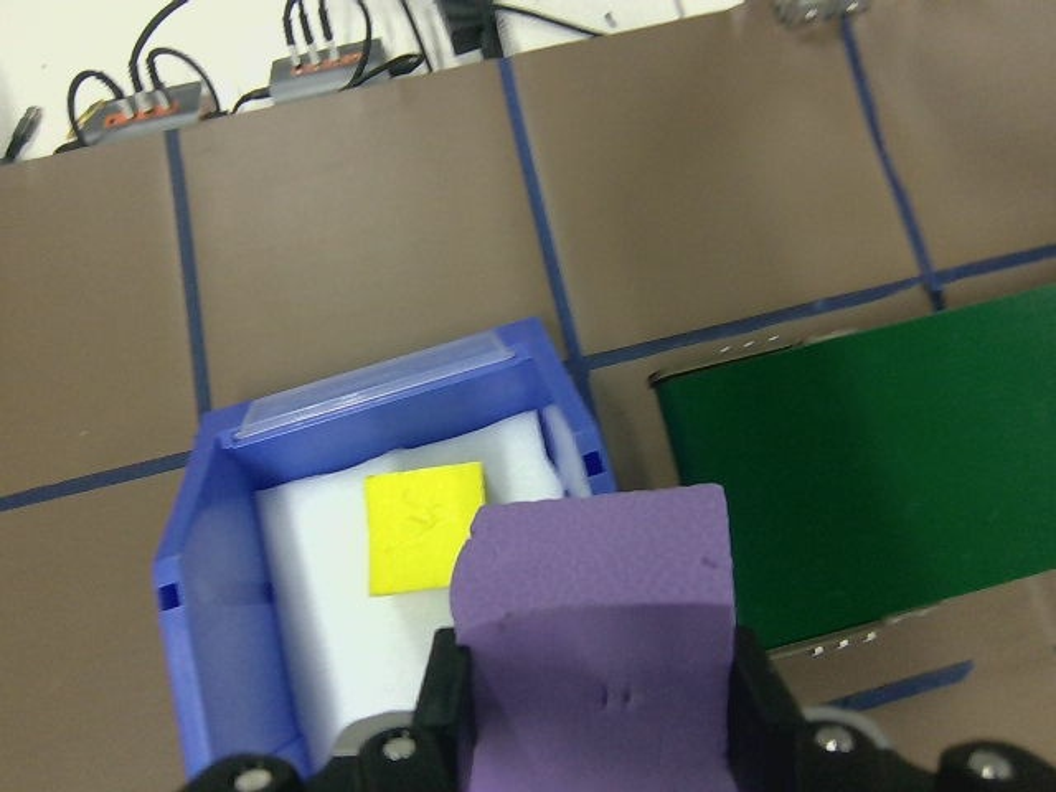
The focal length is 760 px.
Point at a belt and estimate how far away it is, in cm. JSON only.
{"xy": [858, 471], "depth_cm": 40.8}
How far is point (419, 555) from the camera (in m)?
0.377
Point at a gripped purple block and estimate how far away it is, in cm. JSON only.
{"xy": [598, 634], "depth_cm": 13.7}
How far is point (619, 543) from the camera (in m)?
0.147
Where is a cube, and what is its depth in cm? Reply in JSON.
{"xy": [421, 525], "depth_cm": 38.1}
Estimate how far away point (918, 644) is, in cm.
45.4
